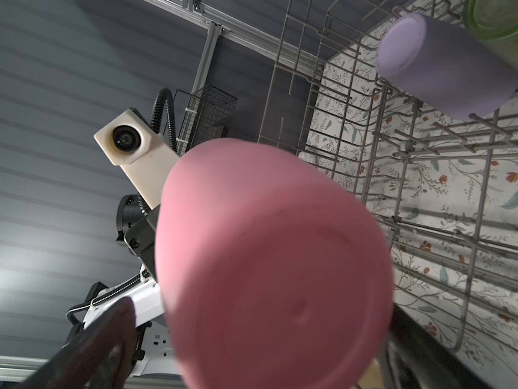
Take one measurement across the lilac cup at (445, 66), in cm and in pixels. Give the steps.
Physical size ≈ 14.6 cm
Endpoints: (387, 32), (505, 101)
Apparent size = √((505 − 387)² + (101 − 32)²) = 137 px
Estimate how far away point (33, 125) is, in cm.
67.2
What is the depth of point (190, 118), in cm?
76.6
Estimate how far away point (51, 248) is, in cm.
68.4
